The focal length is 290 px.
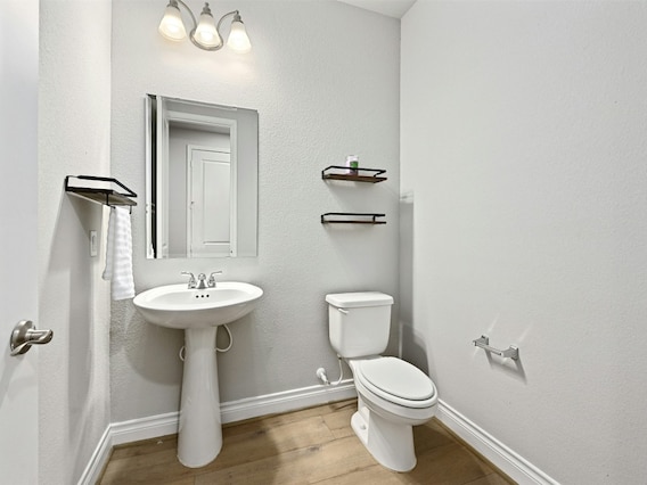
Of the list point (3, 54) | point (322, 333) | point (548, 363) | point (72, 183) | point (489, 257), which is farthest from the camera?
point (322, 333)

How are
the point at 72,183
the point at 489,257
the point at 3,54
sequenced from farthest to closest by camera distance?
1. the point at 489,257
2. the point at 72,183
3. the point at 3,54

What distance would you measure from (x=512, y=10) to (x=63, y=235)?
82.9 inches

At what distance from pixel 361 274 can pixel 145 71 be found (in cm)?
175

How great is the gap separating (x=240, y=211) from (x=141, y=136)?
65cm

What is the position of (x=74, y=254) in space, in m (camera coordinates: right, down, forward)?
(-0.97, 0.05, 1.09)

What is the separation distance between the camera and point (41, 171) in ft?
2.79

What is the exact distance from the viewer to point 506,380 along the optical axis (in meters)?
1.40

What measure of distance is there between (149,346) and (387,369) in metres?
1.30

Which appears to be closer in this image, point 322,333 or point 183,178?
point 183,178

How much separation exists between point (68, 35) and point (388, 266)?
6.56 feet

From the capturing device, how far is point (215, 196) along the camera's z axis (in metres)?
1.69

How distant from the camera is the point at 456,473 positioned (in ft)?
4.62

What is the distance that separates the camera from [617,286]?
1.05m

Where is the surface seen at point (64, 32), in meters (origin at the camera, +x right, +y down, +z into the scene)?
(-0.93, -0.75, 0.99)

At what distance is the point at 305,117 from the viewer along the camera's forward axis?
1850 mm

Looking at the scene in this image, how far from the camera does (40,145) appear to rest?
0.84m

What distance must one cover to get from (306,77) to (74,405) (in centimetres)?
205

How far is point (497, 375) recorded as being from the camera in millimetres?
1446

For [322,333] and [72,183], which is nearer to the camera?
[72,183]

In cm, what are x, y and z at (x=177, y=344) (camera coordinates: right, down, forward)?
(-83, 57, 159)

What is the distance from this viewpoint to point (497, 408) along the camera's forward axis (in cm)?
145
